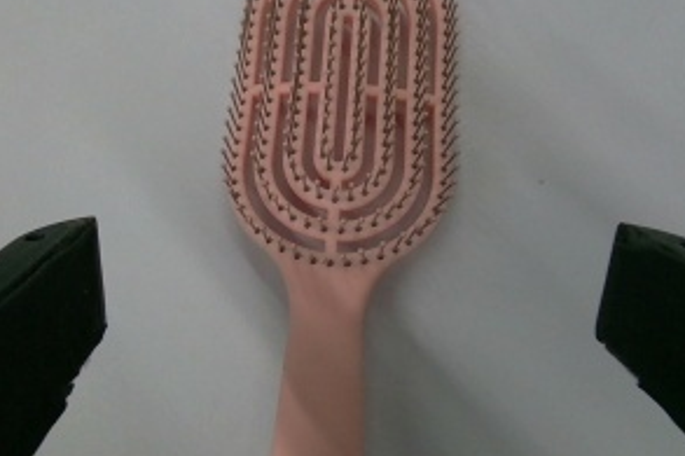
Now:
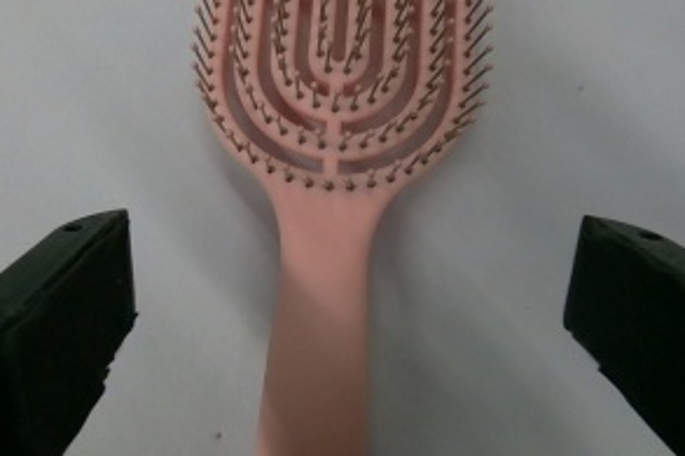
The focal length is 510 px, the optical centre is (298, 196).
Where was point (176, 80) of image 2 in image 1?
[205, 175]
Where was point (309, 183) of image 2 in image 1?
[313, 260]
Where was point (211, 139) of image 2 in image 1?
[234, 224]
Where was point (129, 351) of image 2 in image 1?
[157, 408]
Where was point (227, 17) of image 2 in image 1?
[249, 127]
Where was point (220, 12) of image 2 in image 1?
[243, 122]
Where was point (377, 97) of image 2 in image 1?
[369, 190]
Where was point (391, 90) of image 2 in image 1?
[381, 184]
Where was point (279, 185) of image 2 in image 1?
[289, 262]
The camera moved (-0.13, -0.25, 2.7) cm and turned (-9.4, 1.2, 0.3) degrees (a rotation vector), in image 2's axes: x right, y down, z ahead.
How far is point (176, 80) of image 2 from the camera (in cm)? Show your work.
Match in image 1: (205, 175)
Lens distortion: small
With the camera's turn undone = (205, 175) rotated by (9.4, -1.2, -0.3) degrees = (192, 90)
Disparity in x = 192 - 176 = 16 px
Pixels from centre = 192 - 298 = -106 px
Depth = (focal length * move right - pixels from centre * move ahead) / disparity = (510 * (-0.13) - (-106) * 2.7) / 16 = (-66.3 - (-286.2)) / 16 = 219.9 / 16 = 13.7 cm
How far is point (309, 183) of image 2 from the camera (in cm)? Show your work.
Match in image 1: (313, 260)
Lens distortion: small
With the camera's turn undone = (313, 260) rotated by (9.4, -1.2, -0.3) degrees = (302, 176)
Disparity in x = 302 - 309 = -7 px, too small to triangulate
Depth ~ 11.9 cm
